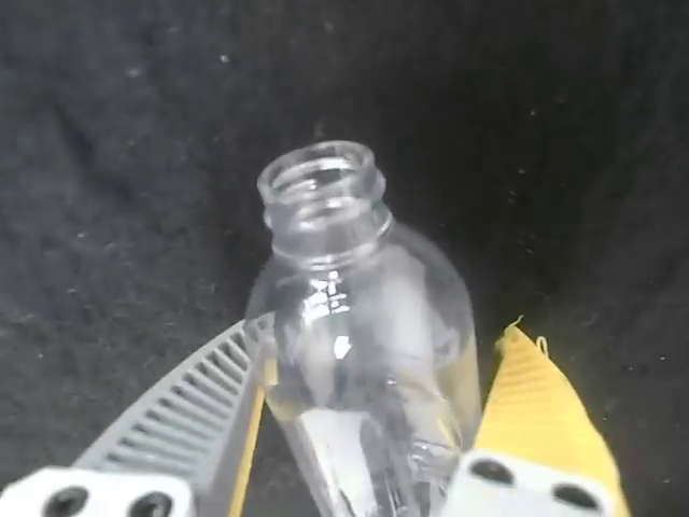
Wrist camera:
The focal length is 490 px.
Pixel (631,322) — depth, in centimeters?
13.1
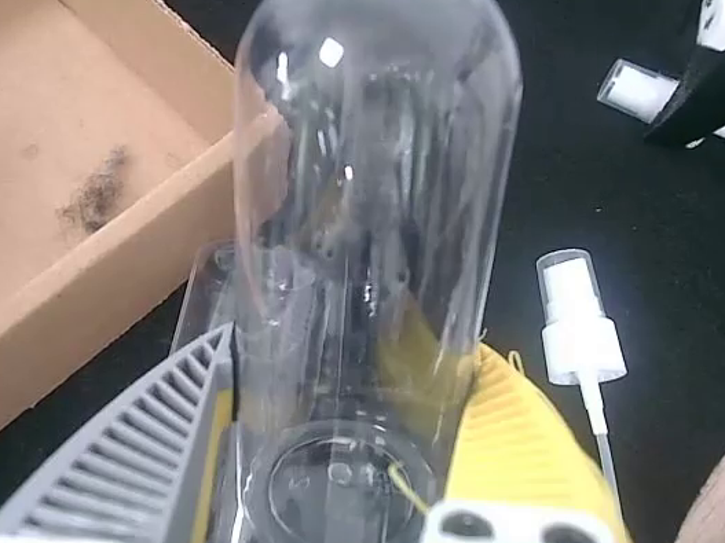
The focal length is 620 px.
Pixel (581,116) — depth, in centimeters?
27.8
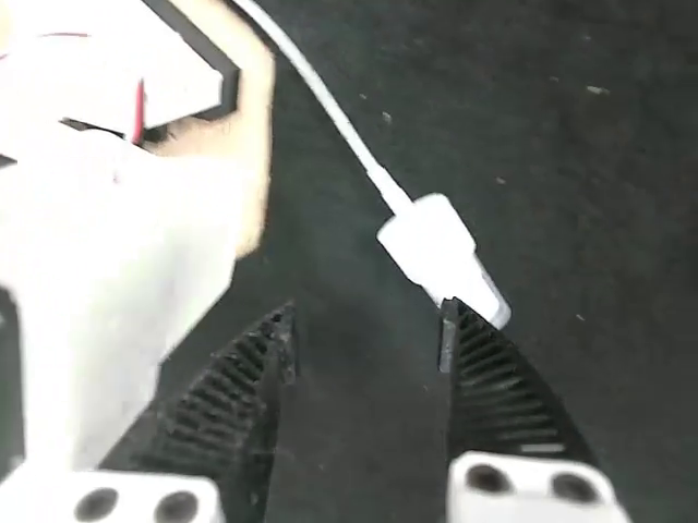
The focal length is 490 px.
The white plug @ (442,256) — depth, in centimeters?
14.5
